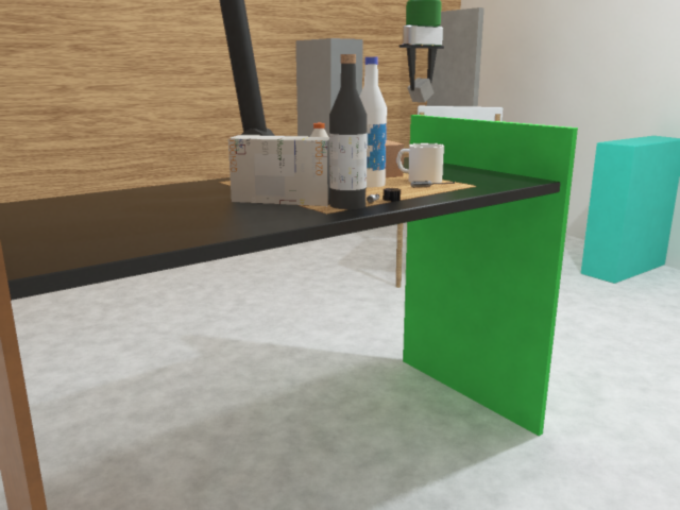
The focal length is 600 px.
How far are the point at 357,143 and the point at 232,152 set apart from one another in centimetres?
27.1

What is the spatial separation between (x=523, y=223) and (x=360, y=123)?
0.697 metres

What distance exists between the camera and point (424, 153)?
4.841 ft

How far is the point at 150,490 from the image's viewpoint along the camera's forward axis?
1530 mm

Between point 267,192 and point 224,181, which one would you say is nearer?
point 267,192

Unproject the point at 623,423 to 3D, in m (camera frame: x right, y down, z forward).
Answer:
(0.859, 0.511, 1.818)

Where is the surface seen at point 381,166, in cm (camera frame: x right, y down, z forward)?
(10.2, -21.5, 145.0)

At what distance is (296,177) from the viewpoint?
1244mm

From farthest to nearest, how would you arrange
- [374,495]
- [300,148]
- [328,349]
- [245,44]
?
1. [328,349]
2. [374,495]
3. [245,44]
4. [300,148]

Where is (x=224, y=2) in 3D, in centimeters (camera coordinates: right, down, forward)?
(-25.1, -55.0, 130.6)

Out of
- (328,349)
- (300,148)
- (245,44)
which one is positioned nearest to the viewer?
(300,148)

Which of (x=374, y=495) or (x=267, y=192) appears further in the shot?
(x=374, y=495)

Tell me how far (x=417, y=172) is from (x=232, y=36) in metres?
0.540

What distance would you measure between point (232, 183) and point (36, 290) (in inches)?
20.60

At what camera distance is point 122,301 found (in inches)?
109.67

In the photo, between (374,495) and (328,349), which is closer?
(374,495)

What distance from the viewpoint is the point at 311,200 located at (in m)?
1.252

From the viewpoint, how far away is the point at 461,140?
5.876 feet

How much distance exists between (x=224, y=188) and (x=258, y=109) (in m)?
0.208

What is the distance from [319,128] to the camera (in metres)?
1.609

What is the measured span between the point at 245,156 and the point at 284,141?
0.091 meters

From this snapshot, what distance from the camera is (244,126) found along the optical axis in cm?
138.3

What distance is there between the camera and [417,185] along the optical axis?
1.438m
